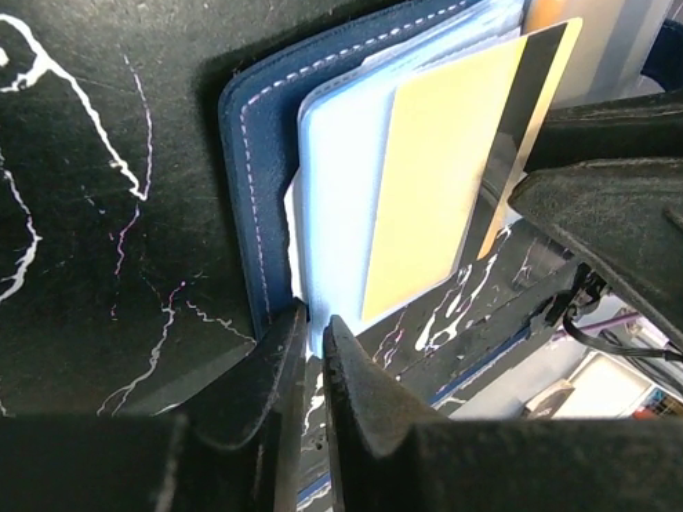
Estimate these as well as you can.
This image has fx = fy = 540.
### Is the spot at [398, 428] farther from the camera than the spot at [592, 15], or is it the other way around? Return JSON.
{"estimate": "spot at [592, 15]"}

### How much further from the camera does the spot at [625, 90] appear to be than the spot at [315, 109]? Report lengths in cm. No need to be exact. Return JSON.
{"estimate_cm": 8}

### the depth at the spot at [369, 249]? Report lengths in cm. No need to be exact. Return JSON.
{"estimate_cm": 14}

### How far away from the viewer does the spot at [511, 73] sit? Report lengths in cm. No need to be exact. Return JSON.
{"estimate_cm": 12}

### Looking at this photo, what's the depth of the spot at [526, 122]? Report lengths in cm. No need to be exact. Return JSON.
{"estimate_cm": 14}

### Estimate the real-world distance between the spot at [526, 122] and the spot at [315, 109]. Report lengths in cm. No need to be exact. Return JSON.
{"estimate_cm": 7}

